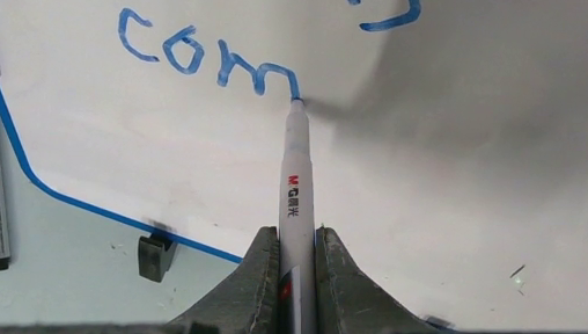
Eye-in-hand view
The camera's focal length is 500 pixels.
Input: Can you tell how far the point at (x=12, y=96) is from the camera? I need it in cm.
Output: 23.1 centimeters
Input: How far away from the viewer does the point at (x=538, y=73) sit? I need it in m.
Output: 0.146 meters
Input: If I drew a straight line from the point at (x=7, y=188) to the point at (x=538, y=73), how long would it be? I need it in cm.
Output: 29.3 centimeters
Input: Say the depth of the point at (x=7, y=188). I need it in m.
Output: 0.301 meters
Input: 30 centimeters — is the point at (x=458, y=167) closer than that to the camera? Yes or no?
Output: yes
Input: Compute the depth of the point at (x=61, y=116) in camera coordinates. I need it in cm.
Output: 22.9 centimeters
